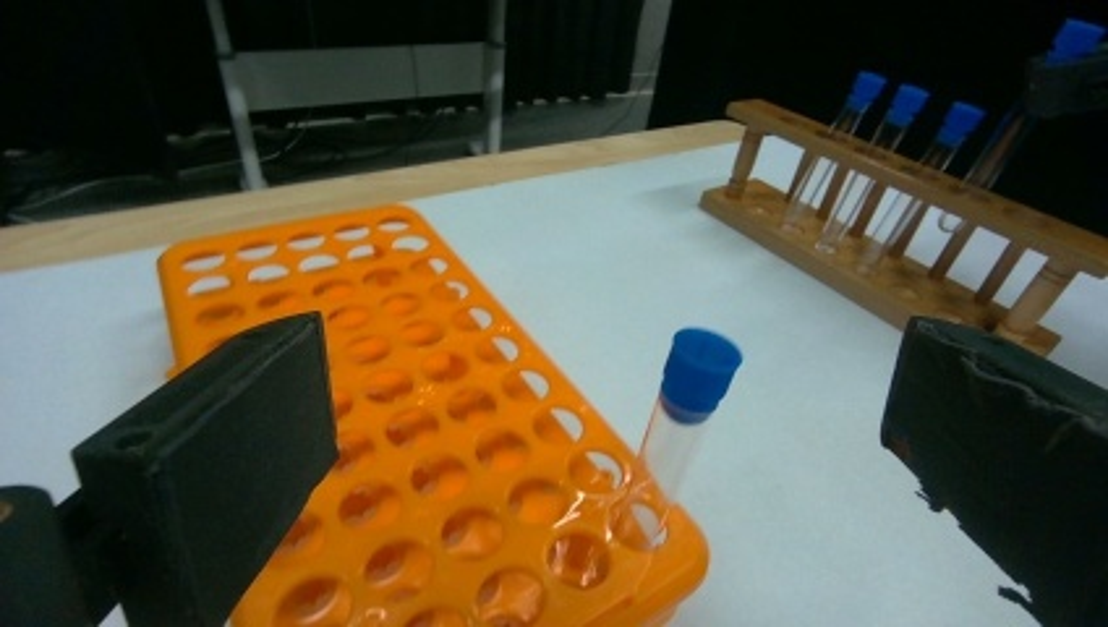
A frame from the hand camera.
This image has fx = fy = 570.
If a tool sweeps the test tube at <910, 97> rightward in the camera image, does the test tube get closer to the bright blue cap at <706, 359>?
Answer:
No
If the test tube were slid straight up to the top edge of the photo, would it still be in the right half?
Answer:
Yes
